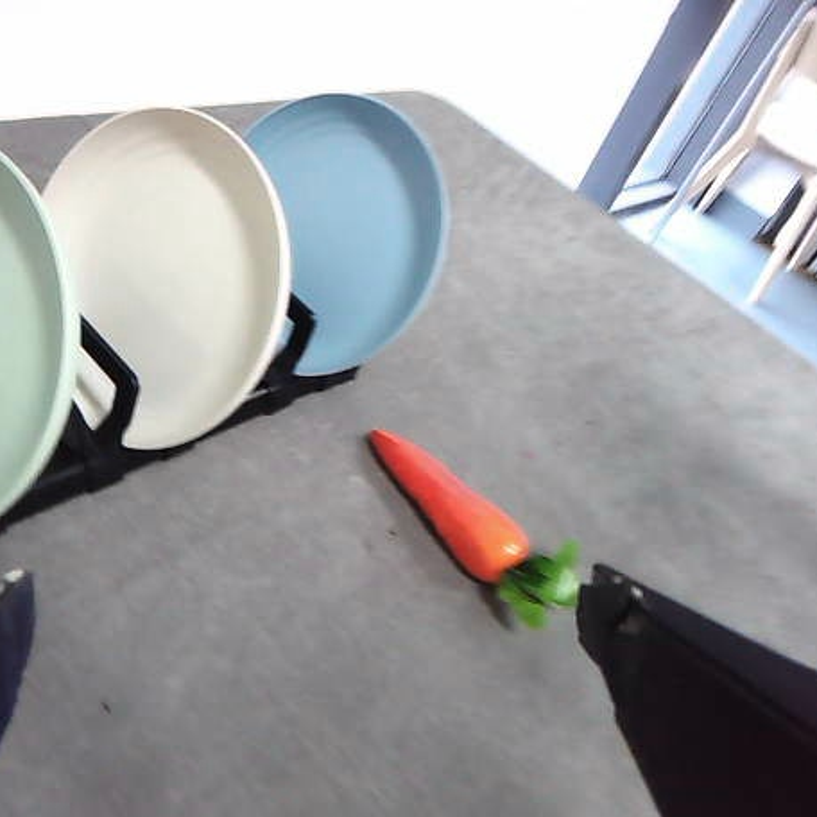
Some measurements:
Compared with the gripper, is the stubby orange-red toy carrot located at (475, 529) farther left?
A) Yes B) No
B
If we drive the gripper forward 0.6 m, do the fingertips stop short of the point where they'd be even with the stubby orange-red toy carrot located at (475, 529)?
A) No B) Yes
A
